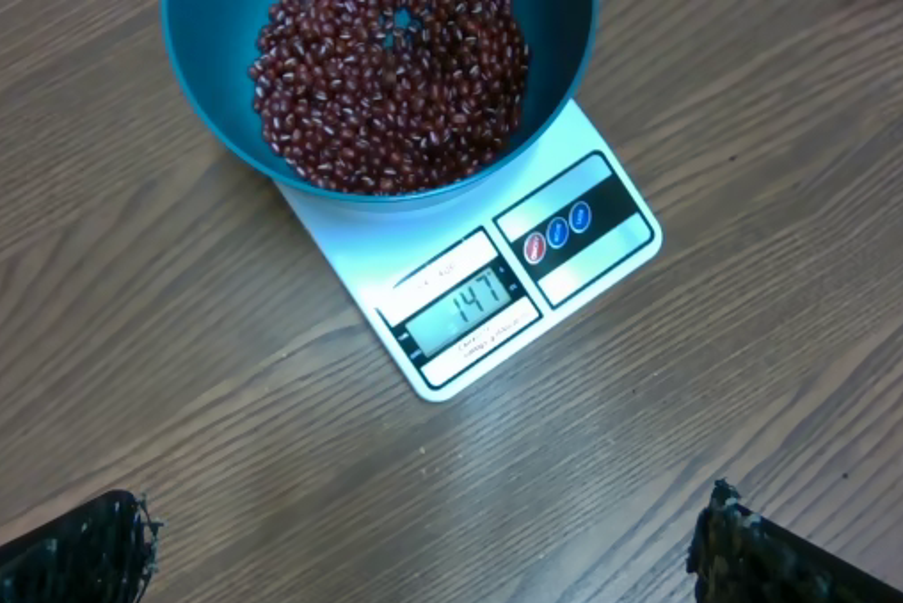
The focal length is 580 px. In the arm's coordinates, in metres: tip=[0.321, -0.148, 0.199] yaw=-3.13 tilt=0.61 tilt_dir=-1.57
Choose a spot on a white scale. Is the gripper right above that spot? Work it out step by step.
White scale: pixel (470, 269)
Where the gripper would land: (421, 448)
Offset right in the picture ≈ 0.024 m
Offset up in the picture ≈ 0.090 m
Picture right, in the arm's axes = (cos(yaw), sin(yaw)) = (cos(-3.13), sin(-3.13)) = (-1.000, -0.012)
Picture up, in the arm's axes = (-sin(yaw), cos(yaw)) = (0.012, -1.000)
Move = offset right × picture right + offset up × picture up = 0.024 × (-1.000, -0.012) + 0.090 × (0.012, -1.000) = (-0.023, -0.090) m
New position = tip + move = (0.321, -0.148) + (-0.023, -0.090) = (0.298, -0.238) m
Distance to move = √((-0.023)² + (-0.090)²) = 0.093 m
Lined up (within 0.02 m)? 0.093 ≥ 0.02, so no
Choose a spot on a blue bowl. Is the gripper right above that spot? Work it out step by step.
Blue bowl: pixel (214, 27)
Where the gripper would land: (421, 448)
Offset right in the picture ≈ -0.091 m
Offset up in the picture ≈ 0.181 m
Picture right, in the arm's axes = (cos(yaw), sin(yaw)) = (cos(-3.13), sin(-3.13)) = (-1.000, -0.012)
Picture up, in the arm's axes = (-sin(yaw), cos(yaw)) = (0.012, -1.000)
Move = offset right × picture right + offset up × picture up = -0.091 × (-1.000, -0.012) + 0.181 × (0.012, -1.000) = (0.093, -0.180) m
New position = tip + move = (0.321, -0.148) + (0.093, -0.180) = (0.414, -0.328) m
Distance to move = √(0.093² + (-0.180)²) = 0.203 m
Lined up (within 0.02 m)? 0.203 ≥ 0.02, so no
